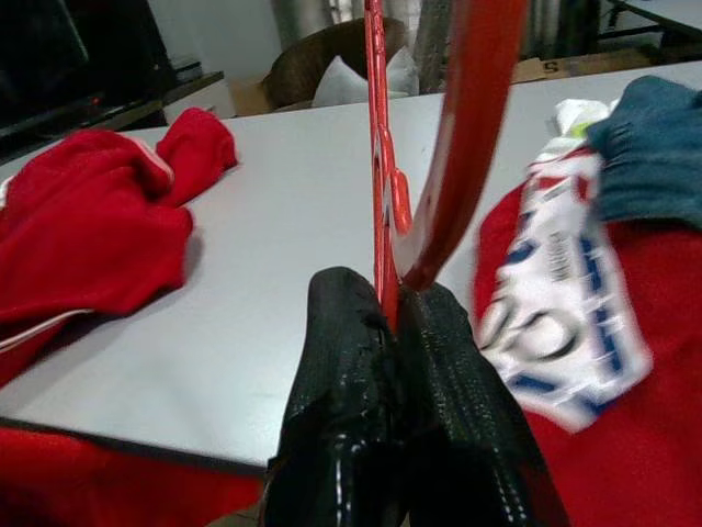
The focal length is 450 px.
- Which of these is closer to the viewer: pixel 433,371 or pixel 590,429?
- pixel 433,371
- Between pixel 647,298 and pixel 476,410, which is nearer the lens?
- pixel 476,410
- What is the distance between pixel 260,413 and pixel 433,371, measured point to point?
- about 0.223 m
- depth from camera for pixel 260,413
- about 0.263 m
